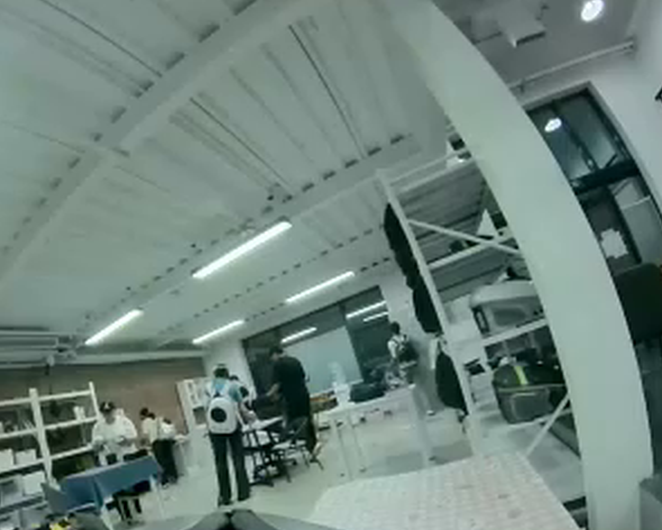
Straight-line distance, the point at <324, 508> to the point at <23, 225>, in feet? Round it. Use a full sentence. A straight line from the point at <324, 508> to the point at <23, 225> would be 11 feet long.
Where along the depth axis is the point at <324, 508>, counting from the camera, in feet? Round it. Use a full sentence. The z-distance from the camera to the point at <324, 508> is 3 feet.
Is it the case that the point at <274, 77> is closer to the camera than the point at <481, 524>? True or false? false
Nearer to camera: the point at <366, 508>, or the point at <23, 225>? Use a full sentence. Comparing the point at <366, 508> with the point at <23, 225>, the nearer to the camera is the point at <366, 508>.
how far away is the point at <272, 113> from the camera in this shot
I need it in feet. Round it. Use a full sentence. The distance from the camera to the point at <272, 113> is 9 feet.
